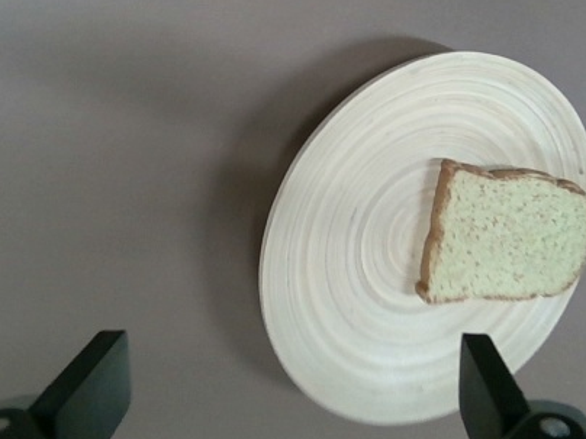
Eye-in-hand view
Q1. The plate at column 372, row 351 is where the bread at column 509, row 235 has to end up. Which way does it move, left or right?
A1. Left.

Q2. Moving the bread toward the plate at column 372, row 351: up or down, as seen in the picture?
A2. Down.

